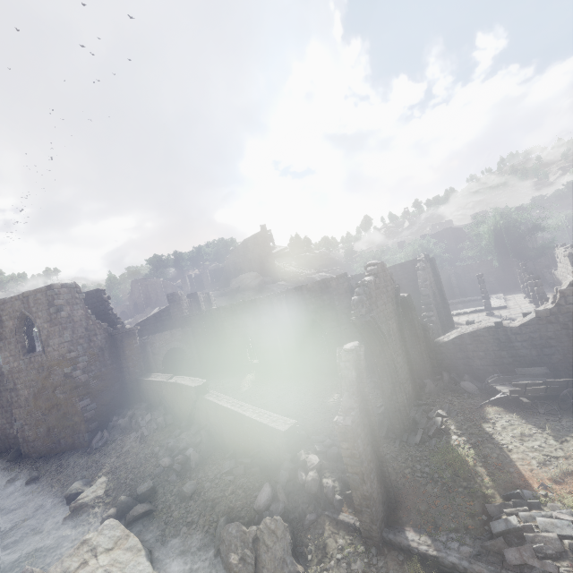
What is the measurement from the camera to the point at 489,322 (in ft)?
53.4

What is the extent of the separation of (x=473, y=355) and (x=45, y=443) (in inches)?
1130

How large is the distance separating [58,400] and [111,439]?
15.5 ft

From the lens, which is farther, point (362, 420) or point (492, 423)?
point (492, 423)

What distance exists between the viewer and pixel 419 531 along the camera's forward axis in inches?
346

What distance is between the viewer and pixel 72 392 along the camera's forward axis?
19359 mm

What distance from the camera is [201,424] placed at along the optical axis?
635 inches

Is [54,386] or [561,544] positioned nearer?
[561,544]

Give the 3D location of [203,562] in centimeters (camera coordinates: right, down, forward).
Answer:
(-292, 975, 1011)

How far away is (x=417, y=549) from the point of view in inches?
321

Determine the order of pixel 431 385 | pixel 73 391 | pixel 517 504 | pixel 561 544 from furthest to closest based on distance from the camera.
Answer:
pixel 73 391, pixel 431 385, pixel 517 504, pixel 561 544

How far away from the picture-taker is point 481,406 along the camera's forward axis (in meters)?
13.5

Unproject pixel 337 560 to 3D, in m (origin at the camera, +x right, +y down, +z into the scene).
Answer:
(1.56, 8.44, 8.84)

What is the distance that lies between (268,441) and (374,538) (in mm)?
5346

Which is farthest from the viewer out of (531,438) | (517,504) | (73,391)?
(73,391)

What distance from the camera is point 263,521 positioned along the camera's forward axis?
9.78m

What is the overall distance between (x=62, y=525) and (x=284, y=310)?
675 inches

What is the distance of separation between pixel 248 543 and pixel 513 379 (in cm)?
1385

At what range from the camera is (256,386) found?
22.2 metres

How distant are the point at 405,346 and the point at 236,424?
925 centimetres

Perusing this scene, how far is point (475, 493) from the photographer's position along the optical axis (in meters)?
9.30

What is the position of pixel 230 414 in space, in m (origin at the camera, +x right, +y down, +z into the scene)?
(-2.78, 6.38, 14.23)

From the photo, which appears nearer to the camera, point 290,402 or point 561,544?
point 561,544
